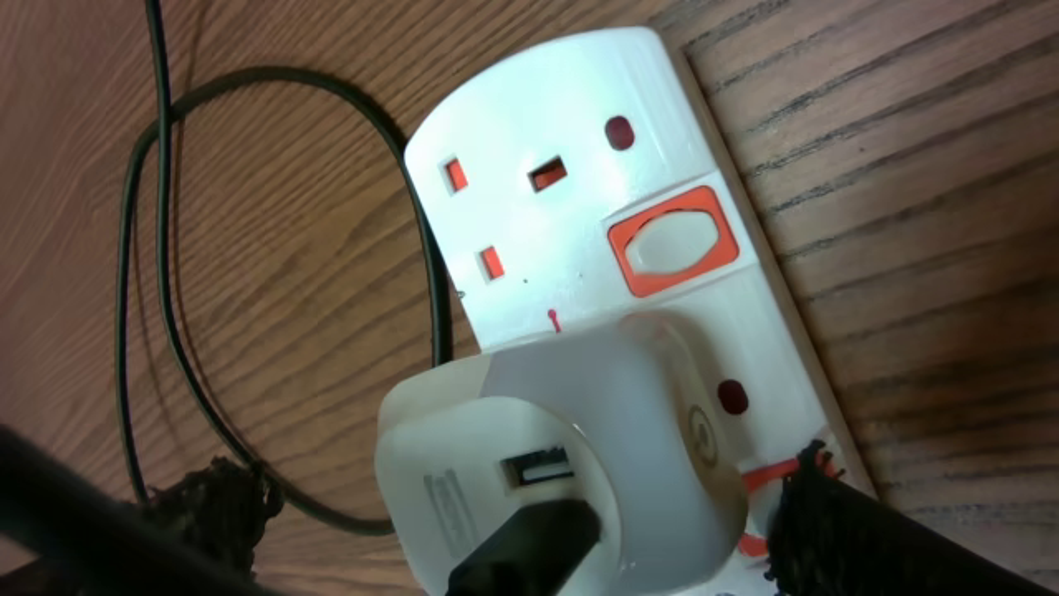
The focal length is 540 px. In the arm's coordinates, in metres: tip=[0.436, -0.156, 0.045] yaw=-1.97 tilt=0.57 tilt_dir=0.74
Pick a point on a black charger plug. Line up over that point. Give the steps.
Black charger plug: pixel (530, 547)
Where the gripper would land: (523, 492)
Gap right in the image ≈ 0.013 m
Gap up in the image ≈ 0.006 m, after correcting for the viewing angle (in raw pixels, the point is below the landing spot)
Image right, in the arm's axes = (cos(yaw), sin(yaw)) = (cos(-1.97), sin(-1.97)) = (-0.389, -0.921)
Image up, in the arm's axes = (-sin(yaw), cos(yaw)) = (0.921, -0.389)
Move = gap right × image right + gap up × image up = 0.013 × (-0.389, -0.921) + 0.006 × (0.921, -0.389) = (0.000, -0.014) m
Target = tip + move = (0.436, -0.156) + (0.000, -0.014) = (0.436, -0.170) m
Distance to move = √(0.000² + (-0.014)²) = 0.014 m
Lined up already (within 0.02 m)? 0.014 < 0.02, so yes
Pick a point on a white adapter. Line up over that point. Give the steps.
White adapter: pixel (563, 447)
Where the gripper would land: (523, 492)
Gap right in the image ≈ 0.011 m
Gap up in the image ≈ 0.015 m
Image right, in the arm's axes = (cos(yaw), sin(yaw)) = (cos(-1.97), sin(-1.97)) = (-0.389, -0.921)
Image up, in the arm's axes = (-sin(yaw), cos(yaw)) = (0.921, -0.389)
Move = gap right × image right + gap up × image up = 0.011 × (-0.389, -0.921) + 0.015 × (0.921, -0.389) = (0.010, -0.016) m
Target = tip + move = (0.436, -0.156) + (0.010, -0.016) = (0.446, -0.172) m
Distance to move = √(0.010² + (-0.016)²) = 0.019 m
Lined up already (within 0.02 m)? 0.019 < 0.02, so yes
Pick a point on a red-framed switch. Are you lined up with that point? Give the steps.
Red-framed switch: pixel (672, 249)
Where the gripper would land: (523, 492)
Gap right in the image ≈ 0.016 m
Gap up in the image ≈ 0.042 m
Image right, in the arm's axes = (cos(yaw), sin(yaw)) = (cos(-1.97), sin(-1.97)) = (-0.389, -0.921)
Image up, in the arm's axes = (-sin(yaw), cos(yaw)) = (0.921, -0.389)
Move = gap right × image right + gap up × image up = 0.016 × (-0.389, -0.921) + 0.042 × (0.921, -0.389) = (0.032, -0.031) m
Target = tip + move = (0.436, -0.156) + (0.032, -0.031) = (0.468, -0.187) m
Distance to move = √(0.032² + (-0.031)²) = 0.045 m
Lined up (within 0.02 m)? 0.045 ≥ 0.02, so no
